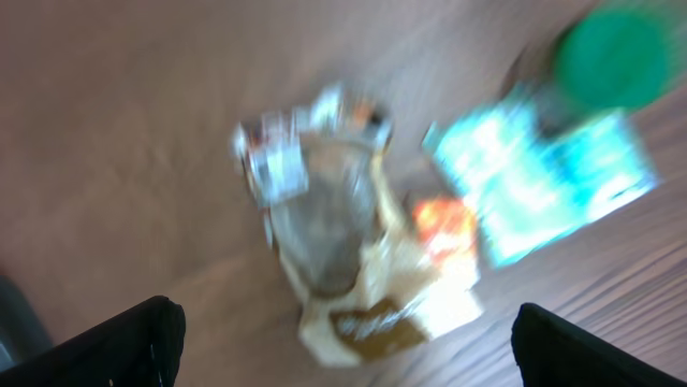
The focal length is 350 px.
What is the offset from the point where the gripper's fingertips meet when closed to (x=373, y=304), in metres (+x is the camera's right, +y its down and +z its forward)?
(0.022, 0.049, 0.167)

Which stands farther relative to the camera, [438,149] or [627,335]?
[627,335]

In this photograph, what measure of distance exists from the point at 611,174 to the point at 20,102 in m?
0.507

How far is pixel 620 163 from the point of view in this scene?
25.5 cm

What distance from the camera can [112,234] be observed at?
33.0cm

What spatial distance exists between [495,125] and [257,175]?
7.58 inches

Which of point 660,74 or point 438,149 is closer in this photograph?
point 660,74

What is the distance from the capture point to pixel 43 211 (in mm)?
333

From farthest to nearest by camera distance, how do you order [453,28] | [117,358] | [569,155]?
[453,28] > [569,155] > [117,358]

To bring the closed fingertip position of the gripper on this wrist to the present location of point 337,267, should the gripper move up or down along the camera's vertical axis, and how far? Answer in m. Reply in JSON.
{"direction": "down", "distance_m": 0.027}

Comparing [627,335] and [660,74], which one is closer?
[660,74]

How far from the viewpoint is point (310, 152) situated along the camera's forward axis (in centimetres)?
26.4

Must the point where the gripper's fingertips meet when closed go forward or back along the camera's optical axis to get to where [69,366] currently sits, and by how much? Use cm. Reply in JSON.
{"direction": "back", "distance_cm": 3.5}

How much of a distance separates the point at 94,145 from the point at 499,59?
36.5 cm

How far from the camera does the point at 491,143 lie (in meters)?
0.271

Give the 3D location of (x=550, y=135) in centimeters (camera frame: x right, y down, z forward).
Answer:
(15.6, -4.5, 26.3)

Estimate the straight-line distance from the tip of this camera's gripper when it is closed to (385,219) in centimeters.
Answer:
18.8

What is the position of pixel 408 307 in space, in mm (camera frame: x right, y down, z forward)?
(48, 84, 260)

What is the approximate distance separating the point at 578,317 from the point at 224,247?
324mm

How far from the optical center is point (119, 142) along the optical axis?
12.49 inches

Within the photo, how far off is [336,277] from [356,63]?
7.04 inches

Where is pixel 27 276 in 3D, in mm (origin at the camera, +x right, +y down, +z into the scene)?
(-316, 82, 344)

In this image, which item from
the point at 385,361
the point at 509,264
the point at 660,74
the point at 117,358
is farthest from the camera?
the point at 385,361

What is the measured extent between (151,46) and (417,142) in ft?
0.806

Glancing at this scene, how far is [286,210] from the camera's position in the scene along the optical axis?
0.941 ft

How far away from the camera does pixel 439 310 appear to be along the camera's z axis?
264 millimetres

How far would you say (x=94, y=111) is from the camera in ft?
1.034
